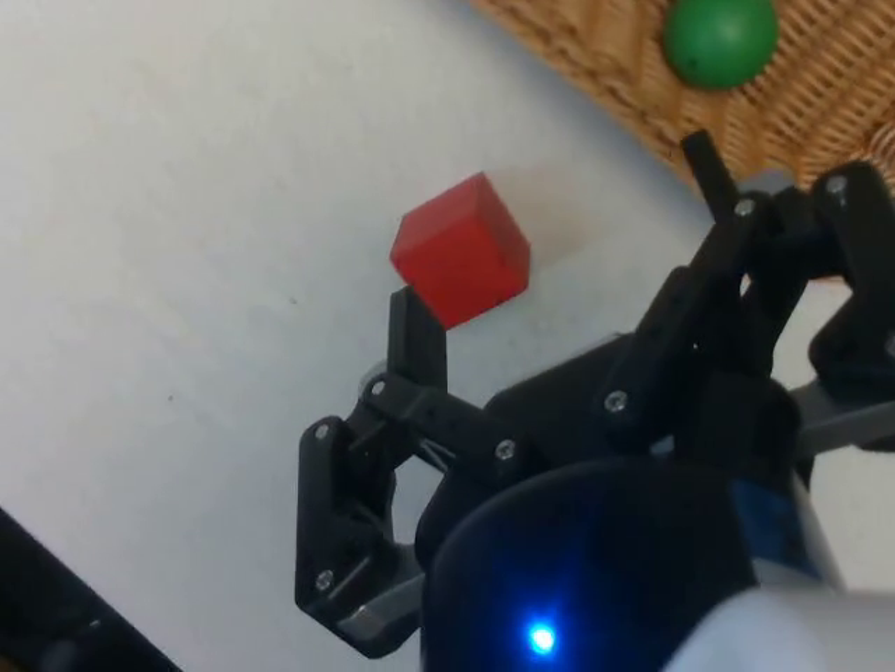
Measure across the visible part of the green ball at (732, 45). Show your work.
Actual size ~ 4.4 cm
Edges: (663, 45), (776, 45)
Apparent size = 776 - 663 = 113 px
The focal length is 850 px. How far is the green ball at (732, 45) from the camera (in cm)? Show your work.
Distance from the camera = focal length * actual size / apparent size = 850 * 4.4 / 113 = 33.1 cm
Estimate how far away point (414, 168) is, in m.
0.425
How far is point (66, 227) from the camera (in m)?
0.464
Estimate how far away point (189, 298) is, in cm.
48.3
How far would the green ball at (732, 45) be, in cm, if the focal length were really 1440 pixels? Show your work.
Distance from the camera = focal length * actual size / apparent size = 1440 * 4.4 / 113 = 56.1 cm
